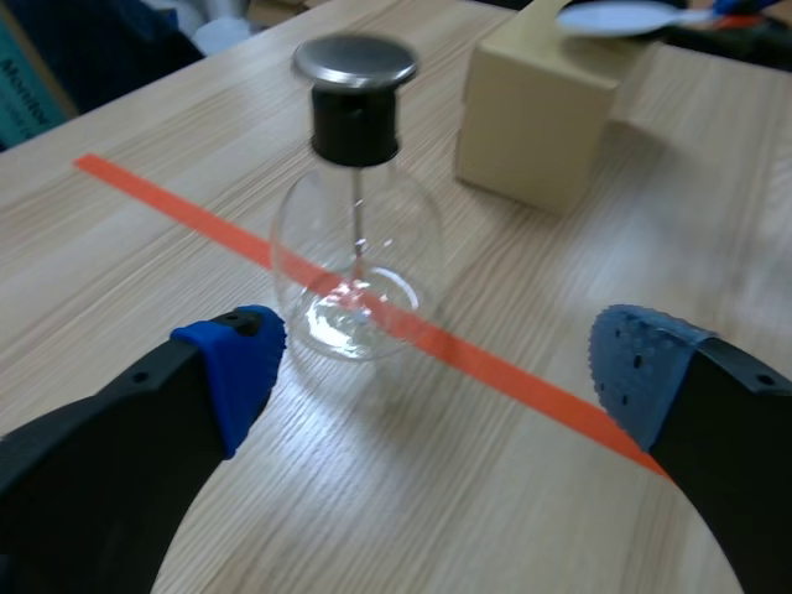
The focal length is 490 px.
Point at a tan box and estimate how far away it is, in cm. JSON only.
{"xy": [542, 87], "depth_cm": 31.0}
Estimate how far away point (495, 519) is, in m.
0.224
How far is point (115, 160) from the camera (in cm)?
40.1
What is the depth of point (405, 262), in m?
0.244
